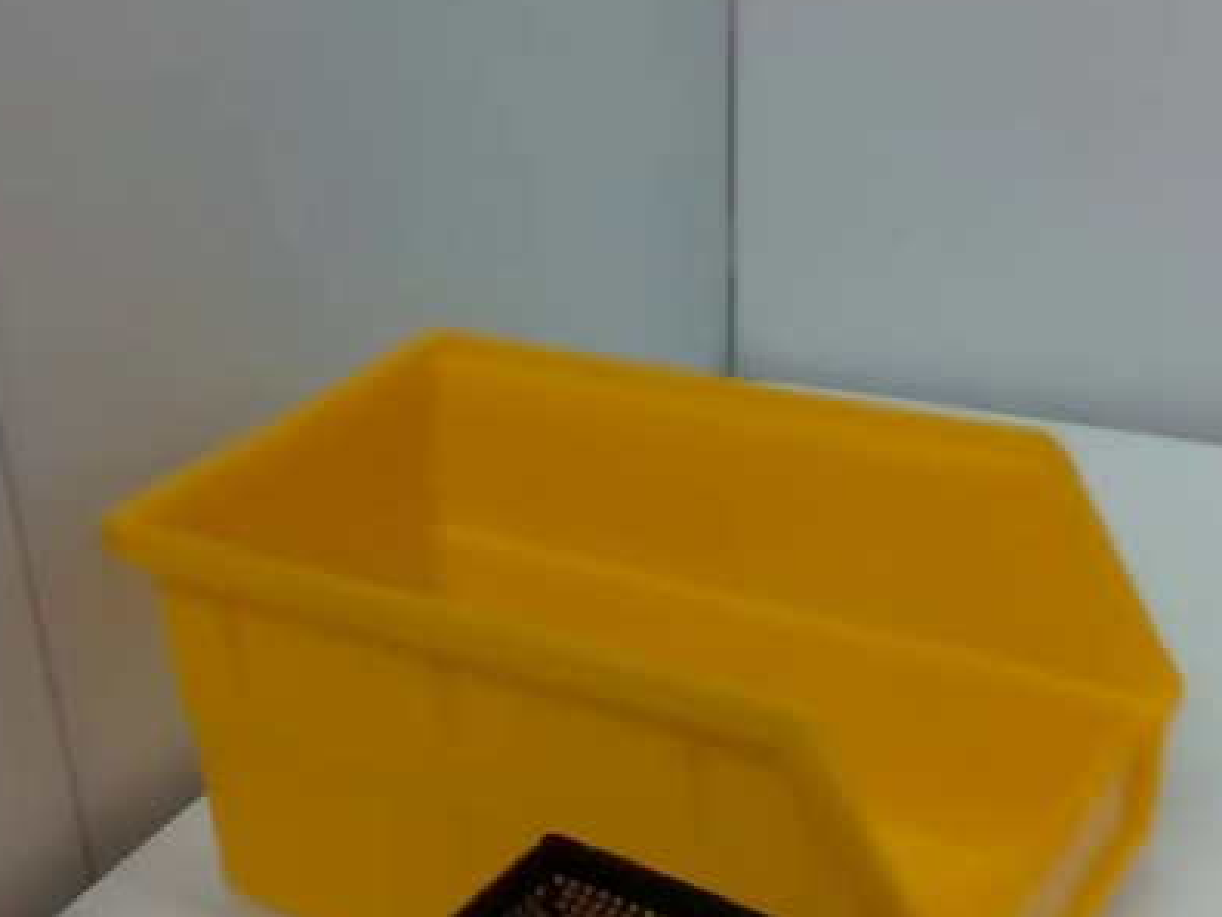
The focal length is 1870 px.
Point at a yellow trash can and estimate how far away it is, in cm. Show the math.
Location: (806, 653)
Endpoints: (115, 513), (1148, 820)
Apparent size = √((1148 - 115)² + (820 - 513)²) = 1078 px
Real size ≈ 25.8 cm
Distance from the camera = focal length × real size / apparent size = 1870 × 25.8 / 1078 = 44.8 cm
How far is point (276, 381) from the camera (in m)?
0.56
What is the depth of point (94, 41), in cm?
47.9
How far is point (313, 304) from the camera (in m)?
0.57
